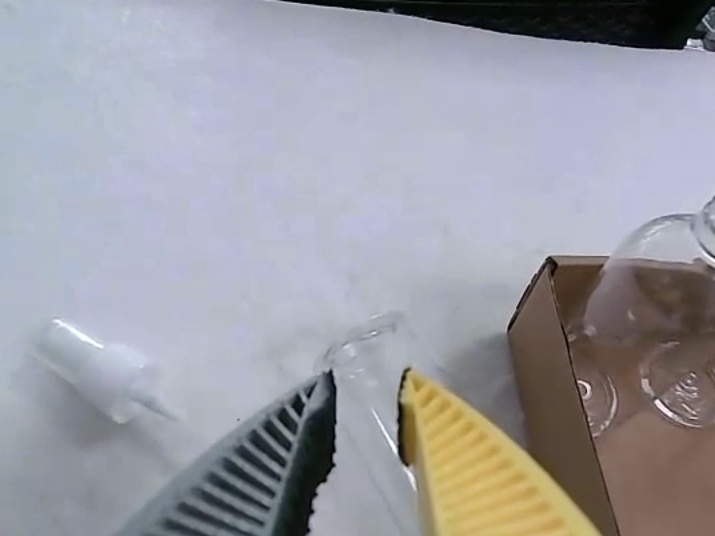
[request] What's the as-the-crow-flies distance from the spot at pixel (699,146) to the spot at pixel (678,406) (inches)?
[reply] 6.7
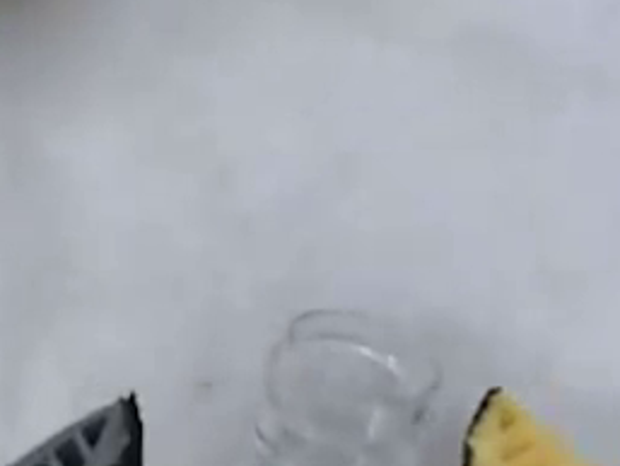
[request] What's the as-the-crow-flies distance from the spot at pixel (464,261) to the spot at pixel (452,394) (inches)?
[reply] 0.8
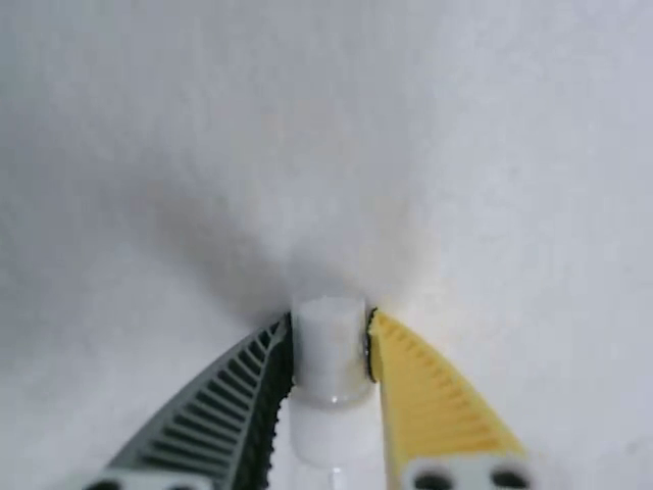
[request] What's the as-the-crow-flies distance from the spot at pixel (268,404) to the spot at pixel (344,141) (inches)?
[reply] 2.5
